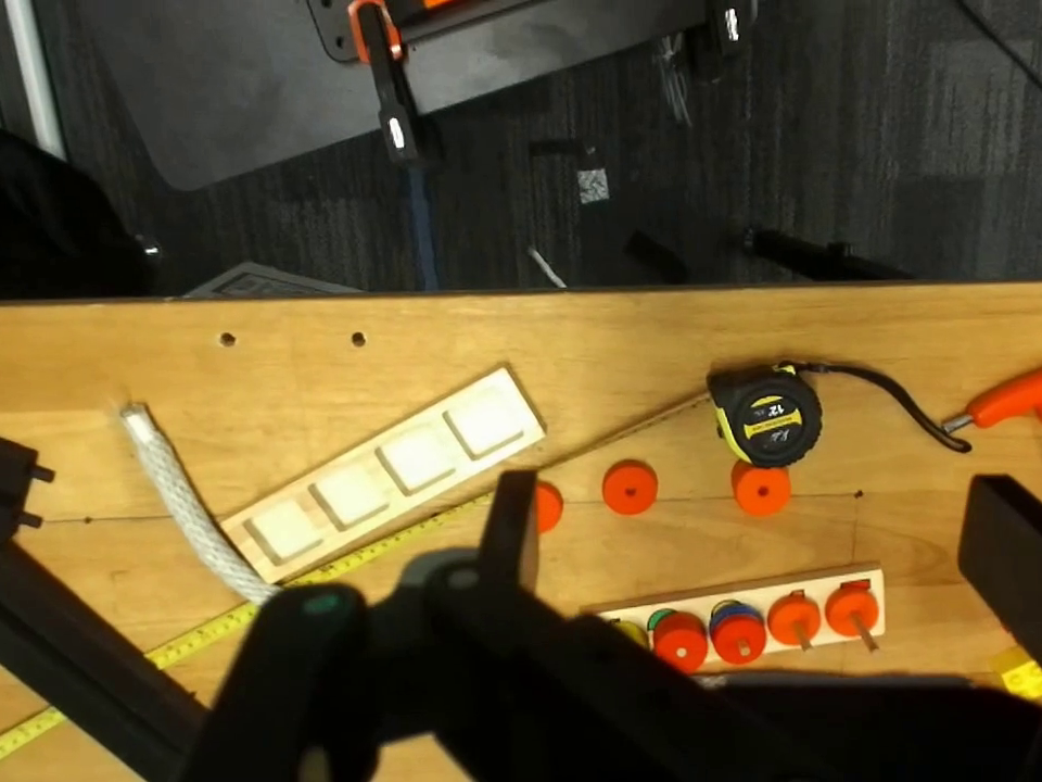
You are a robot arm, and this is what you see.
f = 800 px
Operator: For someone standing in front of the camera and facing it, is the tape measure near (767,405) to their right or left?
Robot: left
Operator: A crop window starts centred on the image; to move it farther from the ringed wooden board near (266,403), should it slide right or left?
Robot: right
